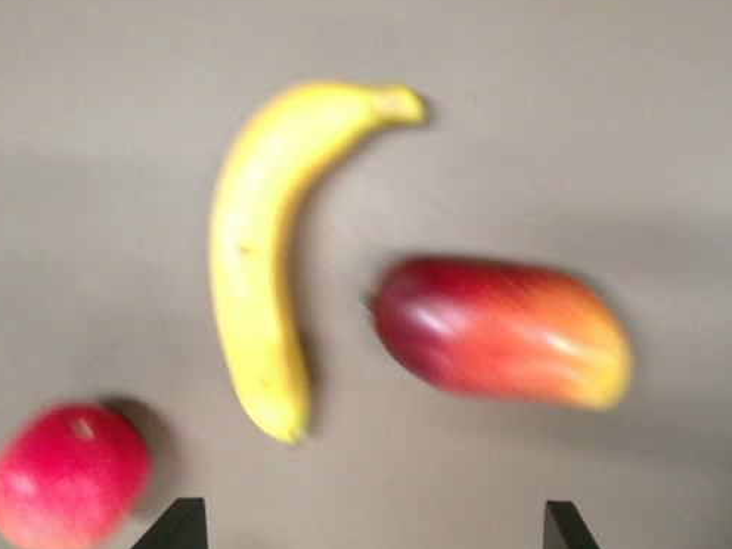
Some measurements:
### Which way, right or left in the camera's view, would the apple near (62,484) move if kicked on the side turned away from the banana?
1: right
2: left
1

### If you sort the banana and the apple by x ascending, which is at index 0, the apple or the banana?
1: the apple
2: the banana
1

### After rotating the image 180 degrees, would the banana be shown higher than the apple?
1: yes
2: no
2

